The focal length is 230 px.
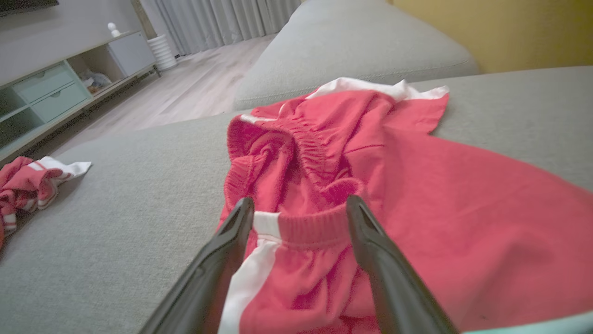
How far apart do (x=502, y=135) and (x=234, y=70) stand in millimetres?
2291

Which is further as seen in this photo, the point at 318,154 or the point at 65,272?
the point at 65,272

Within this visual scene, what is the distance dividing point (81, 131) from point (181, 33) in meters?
2.260

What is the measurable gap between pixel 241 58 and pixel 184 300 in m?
2.797

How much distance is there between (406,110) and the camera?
0.227 meters

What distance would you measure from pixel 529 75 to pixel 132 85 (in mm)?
3429

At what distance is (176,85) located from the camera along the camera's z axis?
7.220ft

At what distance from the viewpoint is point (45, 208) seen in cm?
26.5

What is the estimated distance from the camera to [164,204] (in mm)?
212

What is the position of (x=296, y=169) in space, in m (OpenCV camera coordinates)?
(0.000, -0.014, 0.186)

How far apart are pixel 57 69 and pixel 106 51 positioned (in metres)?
0.558

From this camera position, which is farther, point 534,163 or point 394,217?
point 534,163

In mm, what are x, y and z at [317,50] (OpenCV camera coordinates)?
(50, -339, 566)

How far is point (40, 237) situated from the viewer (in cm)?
22.5

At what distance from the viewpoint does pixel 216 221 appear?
18.1 cm

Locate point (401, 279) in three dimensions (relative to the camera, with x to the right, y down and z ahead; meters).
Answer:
(0.030, 0.026, 0.065)

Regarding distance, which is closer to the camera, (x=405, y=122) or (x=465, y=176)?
(x=465, y=176)

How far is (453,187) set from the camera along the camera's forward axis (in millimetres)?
132

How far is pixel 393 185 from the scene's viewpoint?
143 millimetres

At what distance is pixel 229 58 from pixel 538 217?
298.9 cm

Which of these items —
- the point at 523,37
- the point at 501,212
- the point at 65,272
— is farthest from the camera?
the point at 523,37

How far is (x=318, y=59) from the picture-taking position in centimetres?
53.1

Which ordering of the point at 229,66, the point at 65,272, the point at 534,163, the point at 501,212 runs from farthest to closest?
the point at 229,66 → the point at 65,272 → the point at 534,163 → the point at 501,212
